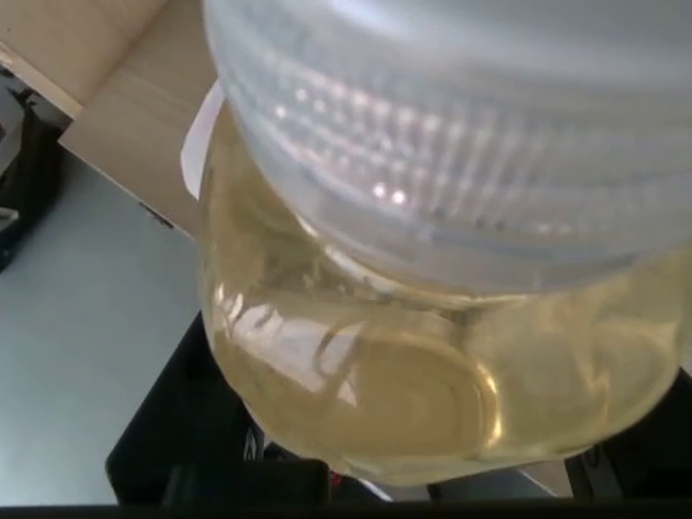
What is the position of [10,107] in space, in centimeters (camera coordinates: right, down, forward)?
(-113.7, -51.8, 161.6)

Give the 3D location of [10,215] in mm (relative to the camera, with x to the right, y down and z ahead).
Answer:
(-1061, -140, 1511)

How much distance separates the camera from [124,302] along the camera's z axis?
1.440m

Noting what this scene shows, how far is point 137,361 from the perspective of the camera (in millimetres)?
1336

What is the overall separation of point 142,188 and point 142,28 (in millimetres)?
284

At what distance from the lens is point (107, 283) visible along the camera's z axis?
1490mm

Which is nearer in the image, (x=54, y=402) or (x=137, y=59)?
(x=137, y=59)

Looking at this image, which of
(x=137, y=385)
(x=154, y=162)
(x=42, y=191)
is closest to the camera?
(x=154, y=162)

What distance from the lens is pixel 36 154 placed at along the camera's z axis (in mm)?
1576

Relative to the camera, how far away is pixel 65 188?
1.744 metres

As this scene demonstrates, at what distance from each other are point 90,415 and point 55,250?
62.5 centimetres

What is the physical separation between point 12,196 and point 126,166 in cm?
125.8

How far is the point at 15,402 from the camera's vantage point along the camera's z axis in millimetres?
1413

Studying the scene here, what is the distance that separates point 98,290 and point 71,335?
0.153 meters

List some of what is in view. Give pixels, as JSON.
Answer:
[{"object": "bottle", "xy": [456, 332]}]

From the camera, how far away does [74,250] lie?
159.4 centimetres

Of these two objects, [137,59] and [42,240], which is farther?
[42,240]

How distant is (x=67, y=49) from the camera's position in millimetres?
616
